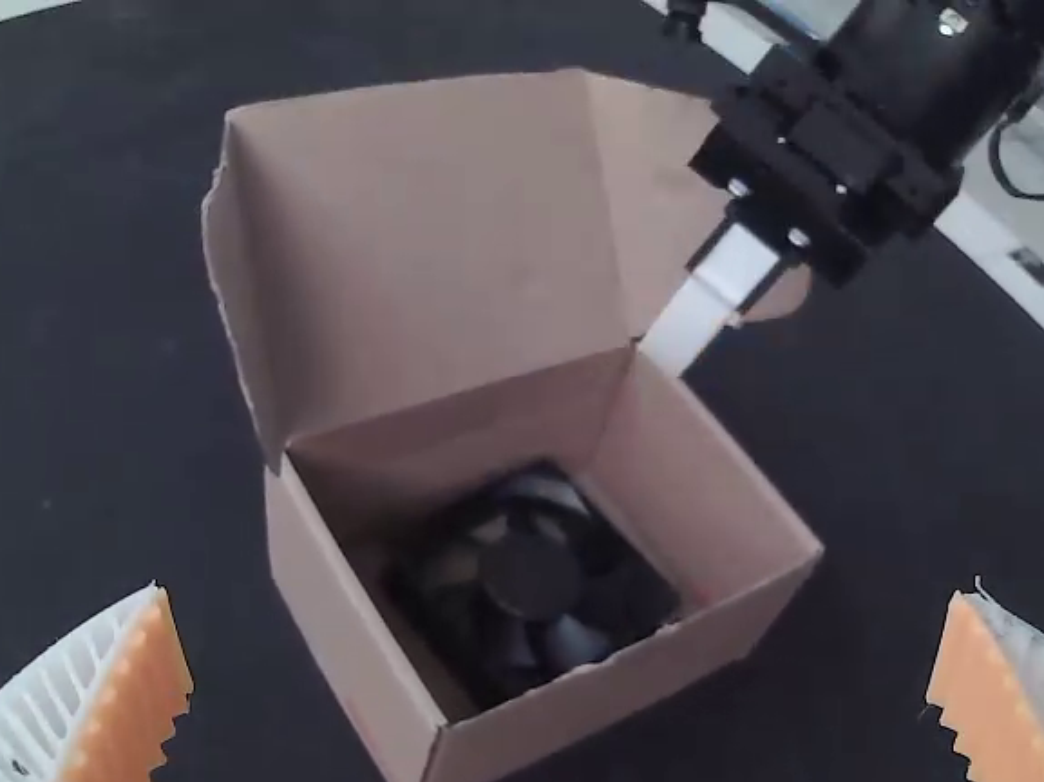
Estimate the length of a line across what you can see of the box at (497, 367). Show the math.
True span ≈ 26.4 cm
Endpoints: (426, 84), (590, 731)
Span in the image = √((590 - 426)² + (731 - 84)²) = 667 px
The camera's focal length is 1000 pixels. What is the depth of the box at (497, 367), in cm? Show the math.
Depth = focal length · true span / span in the image = 1000 · 26.4 / 667 = 39.6 cm
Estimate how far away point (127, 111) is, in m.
0.631
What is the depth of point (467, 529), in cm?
42.4
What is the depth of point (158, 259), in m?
0.530
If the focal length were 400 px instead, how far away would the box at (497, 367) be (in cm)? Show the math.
Depth = focal length · true span / span in the image = 400 · 26.4 / 667 = 15.8 cm
